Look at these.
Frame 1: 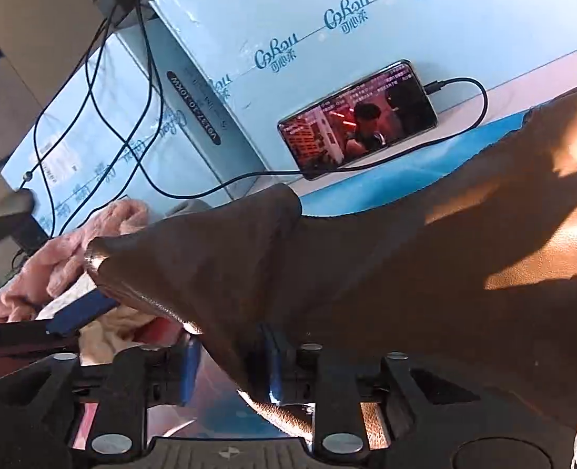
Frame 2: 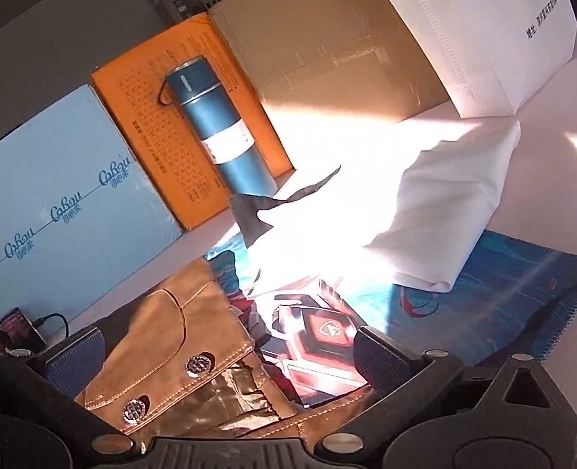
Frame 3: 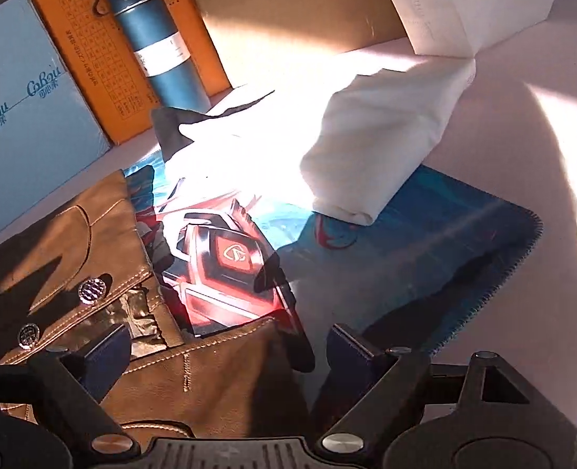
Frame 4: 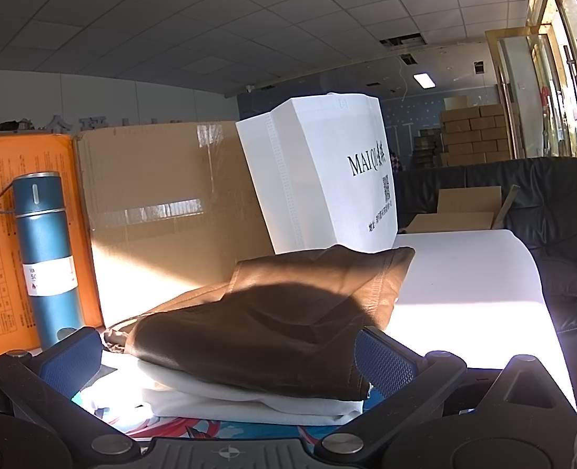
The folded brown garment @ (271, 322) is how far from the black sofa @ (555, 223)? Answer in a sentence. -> The folded brown garment @ (271, 322) lies at a distance from the black sofa @ (555, 223) of about 155.0 cm.
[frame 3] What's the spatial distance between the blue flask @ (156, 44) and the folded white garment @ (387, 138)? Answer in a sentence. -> The 3D distance between the blue flask @ (156, 44) and the folded white garment @ (387, 138) comes to 33.0 cm.
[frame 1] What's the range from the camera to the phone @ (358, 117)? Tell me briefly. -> The phone @ (358, 117) appears at a camera distance of 38.7 cm.
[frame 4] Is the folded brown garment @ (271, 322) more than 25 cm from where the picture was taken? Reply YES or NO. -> YES
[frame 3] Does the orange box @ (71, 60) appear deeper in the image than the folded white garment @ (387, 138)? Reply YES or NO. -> YES
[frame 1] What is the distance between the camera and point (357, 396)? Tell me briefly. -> Measured from the camera, point (357, 396) is 7.2 cm away.
